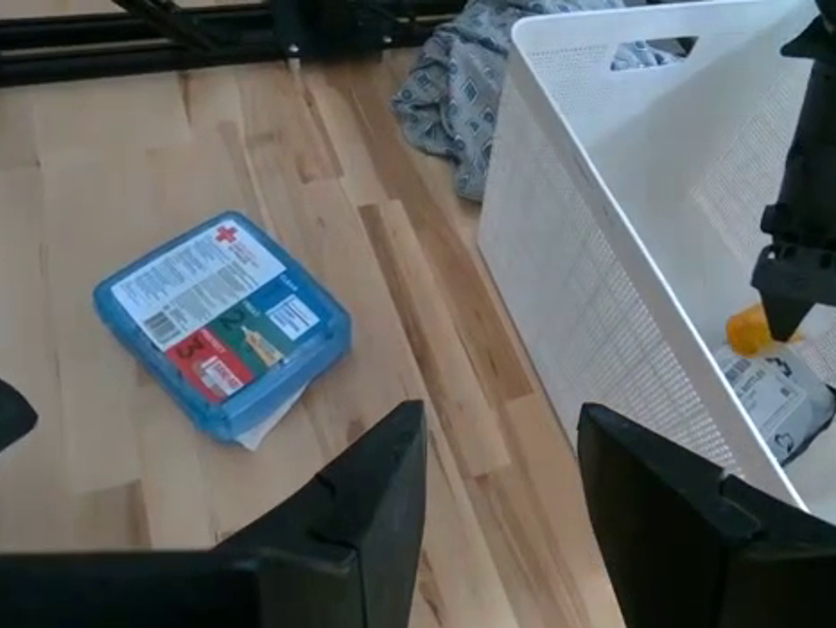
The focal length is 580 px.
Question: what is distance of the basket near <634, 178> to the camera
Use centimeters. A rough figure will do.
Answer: Roughly 60 cm.

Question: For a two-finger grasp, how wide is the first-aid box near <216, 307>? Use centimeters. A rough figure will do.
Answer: Roughly 16 cm.

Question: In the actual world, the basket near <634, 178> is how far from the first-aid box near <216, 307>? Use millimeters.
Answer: It comes to 421 mm.

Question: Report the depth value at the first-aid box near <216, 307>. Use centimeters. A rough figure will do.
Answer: It's about 44 cm away.

